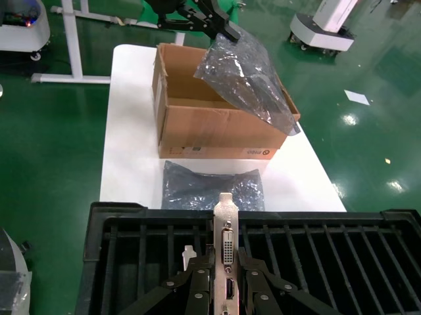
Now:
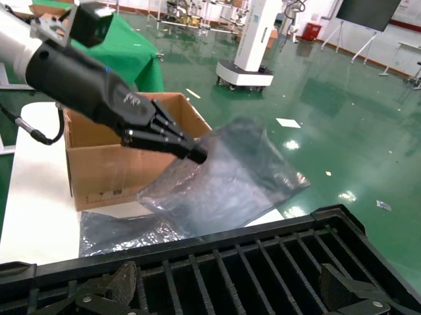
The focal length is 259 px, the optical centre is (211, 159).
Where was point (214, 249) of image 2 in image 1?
[286, 225]
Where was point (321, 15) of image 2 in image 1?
out of view
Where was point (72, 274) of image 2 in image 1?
[170, 221]
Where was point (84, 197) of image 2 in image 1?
[169, 148]
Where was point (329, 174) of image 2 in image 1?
[388, 162]
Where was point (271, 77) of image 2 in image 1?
[350, 42]
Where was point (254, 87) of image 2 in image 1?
[328, 50]
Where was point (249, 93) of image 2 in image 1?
[321, 56]
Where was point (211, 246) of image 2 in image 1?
[284, 222]
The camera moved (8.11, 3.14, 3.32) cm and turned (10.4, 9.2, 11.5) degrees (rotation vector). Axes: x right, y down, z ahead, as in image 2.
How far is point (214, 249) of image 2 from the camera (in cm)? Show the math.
Match in image 1: (286, 225)
Lens distortion: small
Corrected for the turn = (286, 225) rotated by (-10.4, -9.2, -11.5) degrees = (262, 261)
Parallax in x = 262 − 214 = 48 px
Pixels from centre = 262 − 211 = 51 px
Depth = (focal length × move right − pixels from centre × move ahead) ÷ parallax = (259 × 8.11 − 51 × 3.32) ÷ 48 = (2100.49 − 169.32) ÷ 48 = 1931.17 ÷ 48 = 40.2 cm
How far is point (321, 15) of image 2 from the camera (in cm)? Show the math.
Match in image 1: out of view, so can't triangulate
Depth by eye ≈ 731.5 cm
